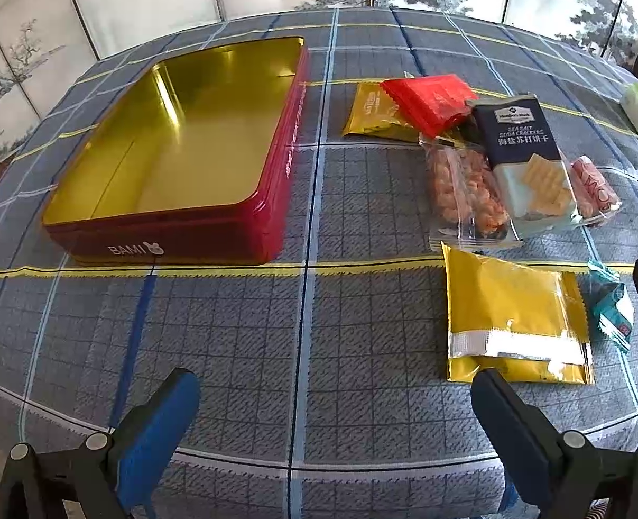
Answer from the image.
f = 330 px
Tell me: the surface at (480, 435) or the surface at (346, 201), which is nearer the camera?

surface at (480, 435)

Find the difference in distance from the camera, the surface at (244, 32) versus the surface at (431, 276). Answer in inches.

10.2

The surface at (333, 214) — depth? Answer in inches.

8.1

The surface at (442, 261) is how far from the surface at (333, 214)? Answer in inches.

2.9

